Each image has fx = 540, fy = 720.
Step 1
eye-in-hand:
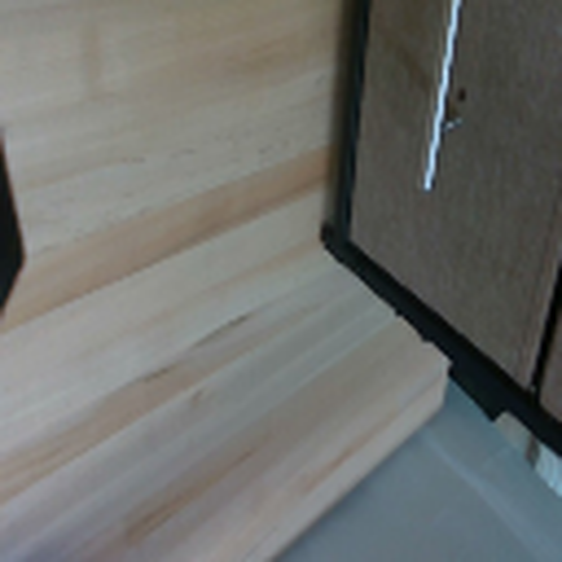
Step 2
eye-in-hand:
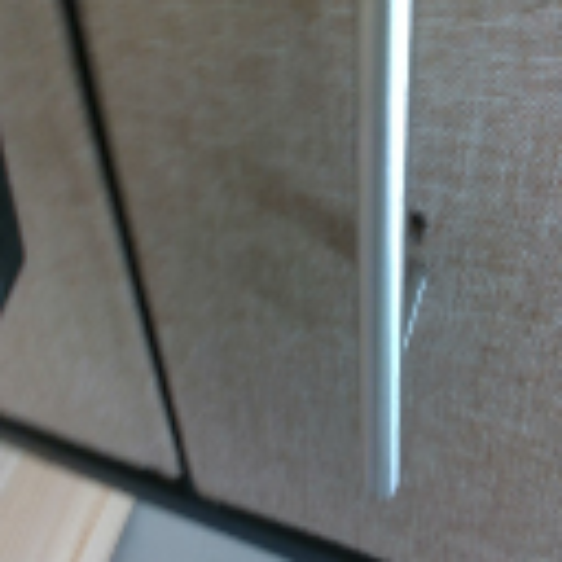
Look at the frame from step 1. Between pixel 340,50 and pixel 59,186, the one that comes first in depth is pixel 59,186.
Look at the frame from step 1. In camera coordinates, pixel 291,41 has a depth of 47 centimeters.
